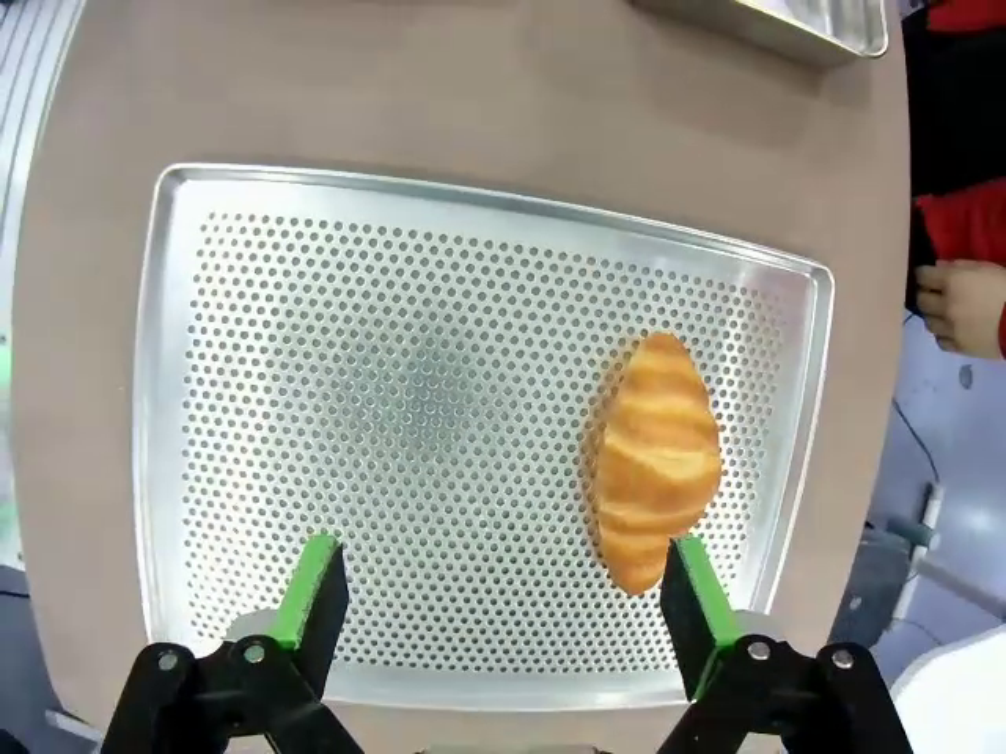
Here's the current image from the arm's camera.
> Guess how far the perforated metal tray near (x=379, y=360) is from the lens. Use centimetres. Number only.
29.8
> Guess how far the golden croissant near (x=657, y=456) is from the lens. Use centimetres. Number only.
27.5
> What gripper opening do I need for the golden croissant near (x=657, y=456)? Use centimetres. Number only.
6.6
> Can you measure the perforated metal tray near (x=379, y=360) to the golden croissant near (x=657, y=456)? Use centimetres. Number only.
15.2
